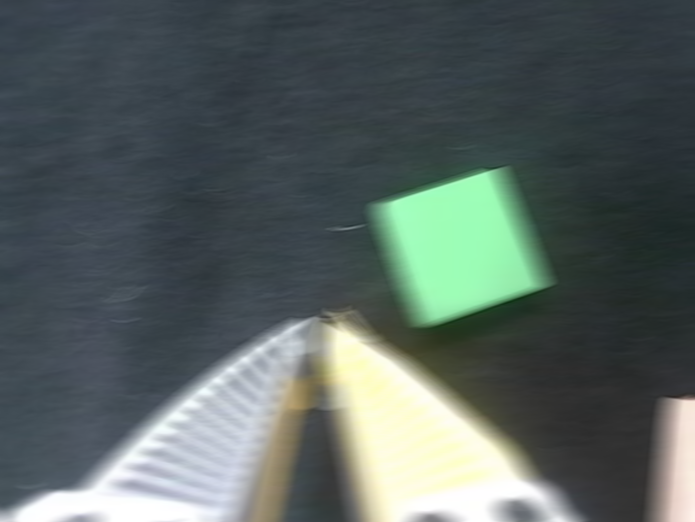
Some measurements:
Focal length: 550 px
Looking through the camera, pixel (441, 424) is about 95 mm away.
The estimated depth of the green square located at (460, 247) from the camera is 145 mm.
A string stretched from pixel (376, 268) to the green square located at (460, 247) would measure 24 mm.
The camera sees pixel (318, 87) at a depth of 158 mm.
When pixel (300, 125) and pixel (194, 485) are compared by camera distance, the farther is pixel (300, 125).
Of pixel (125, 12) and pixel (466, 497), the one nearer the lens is pixel (466, 497).
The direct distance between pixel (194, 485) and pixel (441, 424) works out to 41 mm.
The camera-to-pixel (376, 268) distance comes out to 152 mm.
